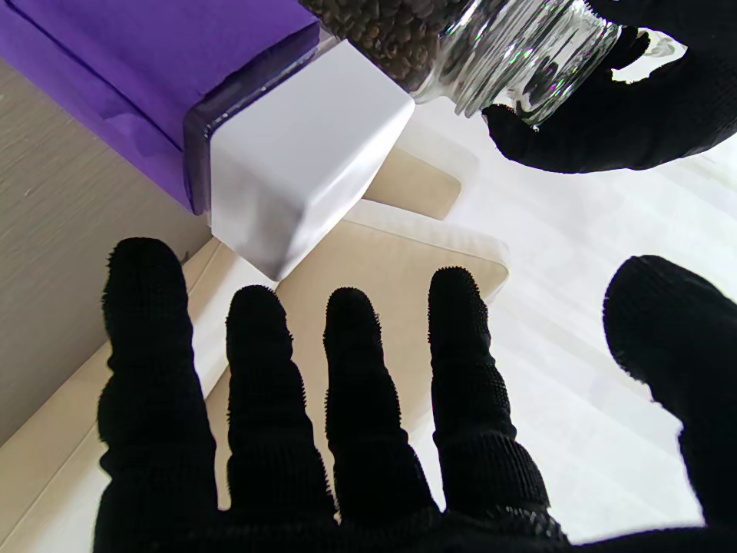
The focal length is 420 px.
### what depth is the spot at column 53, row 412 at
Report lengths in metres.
That's 0.411 metres.

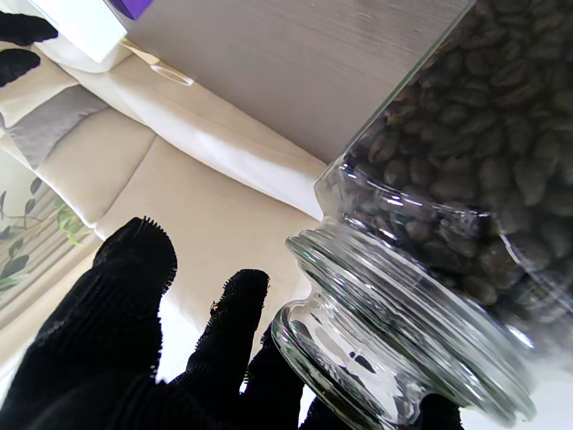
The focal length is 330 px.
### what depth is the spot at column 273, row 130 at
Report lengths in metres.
That's 0.538 metres.

